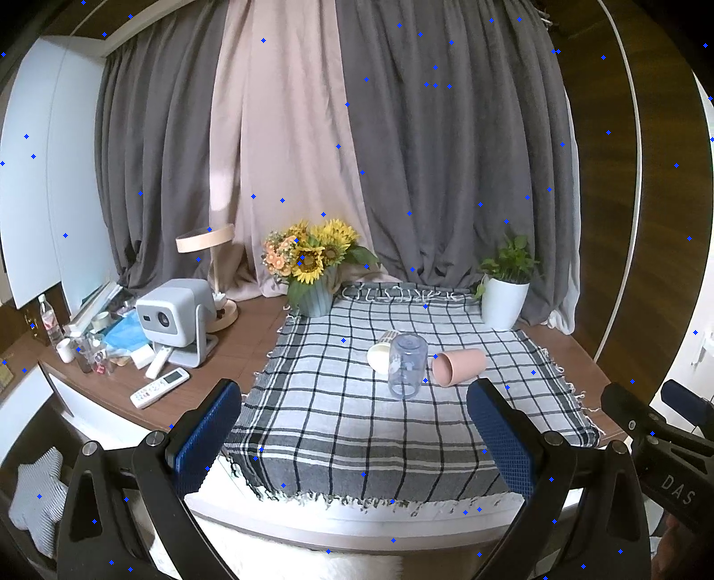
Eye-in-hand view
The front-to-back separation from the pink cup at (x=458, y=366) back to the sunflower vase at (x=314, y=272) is 0.153 m.
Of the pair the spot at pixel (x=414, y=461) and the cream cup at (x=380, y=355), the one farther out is the cream cup at (x=380, y=355).
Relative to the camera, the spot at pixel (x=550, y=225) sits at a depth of 0.607 m.
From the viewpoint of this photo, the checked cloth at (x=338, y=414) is 0.475 m away.
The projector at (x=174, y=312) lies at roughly 0.495 m from the camera.
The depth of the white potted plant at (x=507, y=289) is 0.655 m.
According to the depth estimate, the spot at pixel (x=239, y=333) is 0.728 m from the camera.
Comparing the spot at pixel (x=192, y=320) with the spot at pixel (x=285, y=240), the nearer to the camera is the spot at pixel (x=192, y=320).
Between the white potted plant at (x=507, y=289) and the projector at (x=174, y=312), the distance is 0.812 m.
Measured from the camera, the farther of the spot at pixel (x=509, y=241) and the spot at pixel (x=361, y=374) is the spot at pixel (x=509, y=241).
